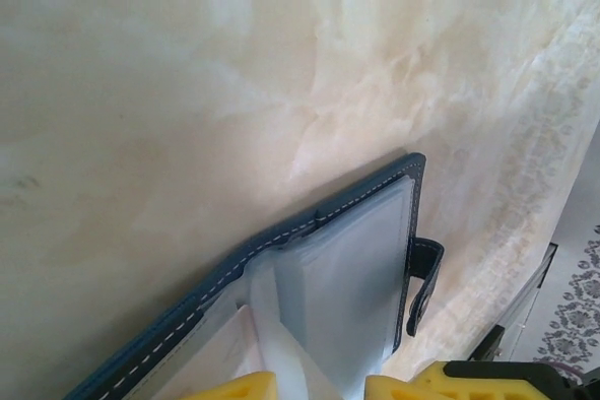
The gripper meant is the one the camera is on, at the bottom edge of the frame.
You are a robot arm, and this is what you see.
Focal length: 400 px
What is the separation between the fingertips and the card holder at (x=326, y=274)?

around 34 mm

